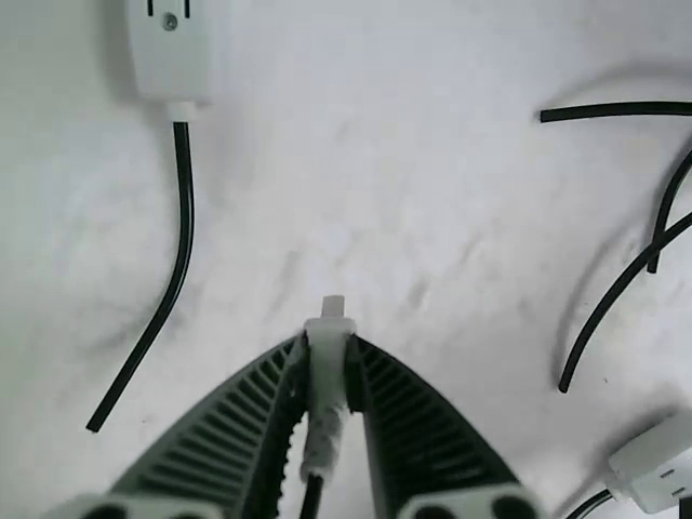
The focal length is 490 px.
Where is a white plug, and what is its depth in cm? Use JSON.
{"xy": [176, 43], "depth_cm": 15.2}
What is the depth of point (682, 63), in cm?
18.0
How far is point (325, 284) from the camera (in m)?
0.198
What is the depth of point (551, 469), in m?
0.236
